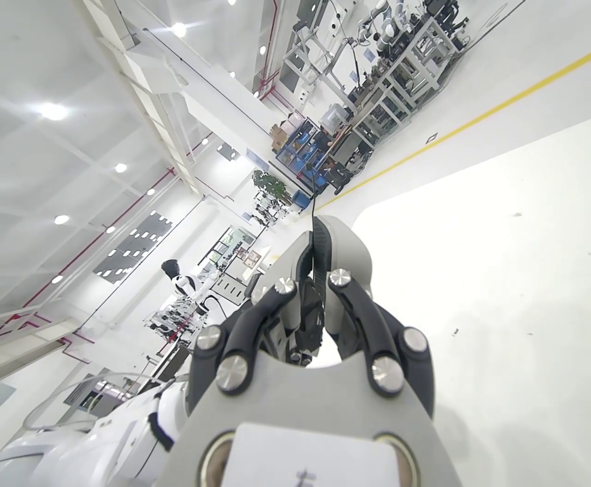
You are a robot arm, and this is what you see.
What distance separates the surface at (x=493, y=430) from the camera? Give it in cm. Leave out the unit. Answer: 20.1
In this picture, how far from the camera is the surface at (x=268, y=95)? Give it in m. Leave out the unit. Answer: 6.587
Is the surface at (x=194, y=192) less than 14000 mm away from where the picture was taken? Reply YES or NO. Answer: YES
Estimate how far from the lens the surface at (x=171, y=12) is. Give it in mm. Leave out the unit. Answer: 3921
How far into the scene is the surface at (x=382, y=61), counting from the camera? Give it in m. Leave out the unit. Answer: 3.417
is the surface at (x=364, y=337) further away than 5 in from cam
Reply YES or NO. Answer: NO
